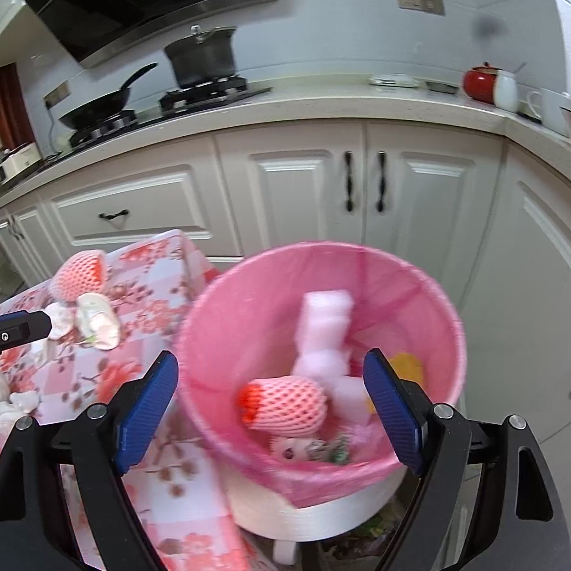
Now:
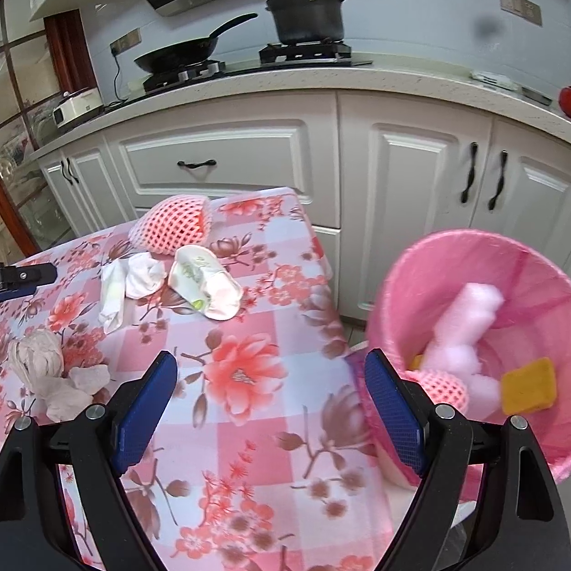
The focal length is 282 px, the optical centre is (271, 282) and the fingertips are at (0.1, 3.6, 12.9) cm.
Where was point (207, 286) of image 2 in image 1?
[91, 324]
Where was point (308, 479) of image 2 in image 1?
[157, 465]
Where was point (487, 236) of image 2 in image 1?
[317, 245]
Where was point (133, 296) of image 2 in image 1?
[53, 338]
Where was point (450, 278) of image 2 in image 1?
[296, 291]
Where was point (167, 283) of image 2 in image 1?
[75, 325]
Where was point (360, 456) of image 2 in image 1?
[195, 449]
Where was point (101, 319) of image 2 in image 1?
[32, 357]
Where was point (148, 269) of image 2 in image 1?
[59, 316]
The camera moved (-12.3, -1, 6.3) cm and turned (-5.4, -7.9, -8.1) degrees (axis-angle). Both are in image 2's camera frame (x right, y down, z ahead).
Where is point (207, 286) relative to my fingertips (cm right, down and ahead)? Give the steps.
Match in image 1: (91, 324)
Lens distortion: too large to triangulate
Estimated depth ≈ 26.1 cm
Right of the camera = (x - centre x) × depth / focal length = (207 - 271) × 26.1 / 282 = -5.9 cm
Down from the camera = (y - centre y) × depth / focal length = (286 - 282) × 26.1 / 282 = 0.4 cm
From the fingertips = (right, down, depth) - fingertips = (-5.9, 0.4, 26.1) - (0.1, 3.6, 12.9) = (-6.0, -3.2, 13.2) cm
Between the fingers? no
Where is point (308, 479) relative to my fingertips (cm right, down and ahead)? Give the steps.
Match in image 1: (157, 465)
Lens distortion: too large to triangulate
Estimated depth ≈ 16.7 cm
Right of the camera ≈ 2.7 cm
Down from the camera ≈ 14.3 cm
From the fingertips = (right, down, depth) - fingertips = (2.7, 14.3, 16.7) - (0.1, 3.6, 12.9) = (2.6, 10.7, 3.8) cm
Between the fingers? no
